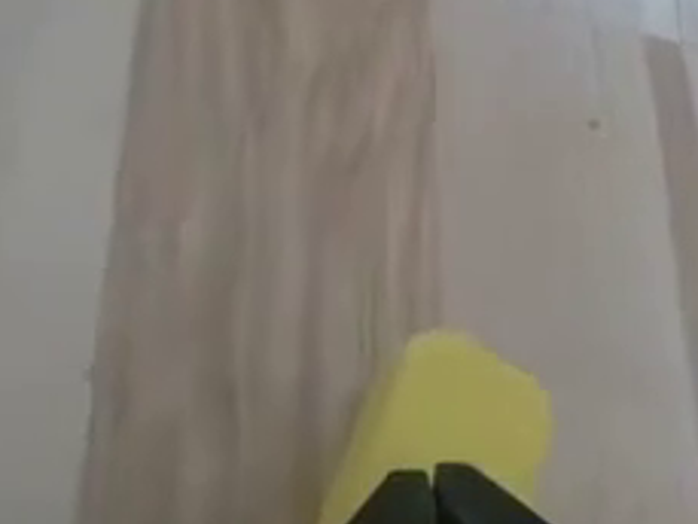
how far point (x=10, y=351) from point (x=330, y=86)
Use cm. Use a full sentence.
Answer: A string stretched from point (x=10, y=351) to point (x=330, y=86) would measure 5.7 cm.
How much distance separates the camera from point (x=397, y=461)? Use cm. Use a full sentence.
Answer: Point (x=397, y=461) appears at a camera distance of 11.5 cm.
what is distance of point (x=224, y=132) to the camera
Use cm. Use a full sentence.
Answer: In this image, the depth of point (x=224, y=132) is roughly 12.8 cm.
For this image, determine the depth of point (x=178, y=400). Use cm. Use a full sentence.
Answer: The z-distance from the camera to point (x=178, y=400) is 11.1 cm.
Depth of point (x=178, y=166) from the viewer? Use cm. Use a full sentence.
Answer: The z-distance from the camera to point (x=178, y=166) is 12.3 cm.
